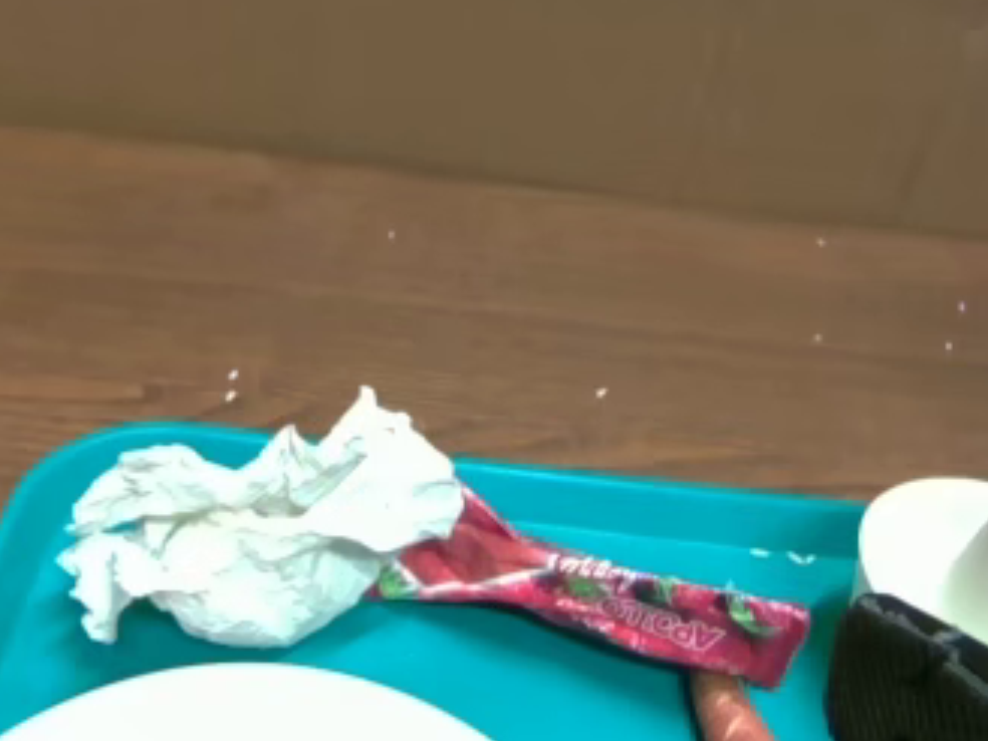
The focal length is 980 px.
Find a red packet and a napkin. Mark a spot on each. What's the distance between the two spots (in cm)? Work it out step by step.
Red packet: at (688, 625), depth ≈ 28.5 cm
Napkin: at (254, 543), depth ≈ 27.5 cm
Offset across the image ≈ 12.8 cm
Depth offset = 28.5 - 27.5 = 1.0 cm
Total distance = √(offset across the image² + depth offset²) = √(12.8² + 1.0²) = 12.8 cm
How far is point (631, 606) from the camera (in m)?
0.289
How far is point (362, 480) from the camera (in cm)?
27.8
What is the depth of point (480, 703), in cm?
28.3
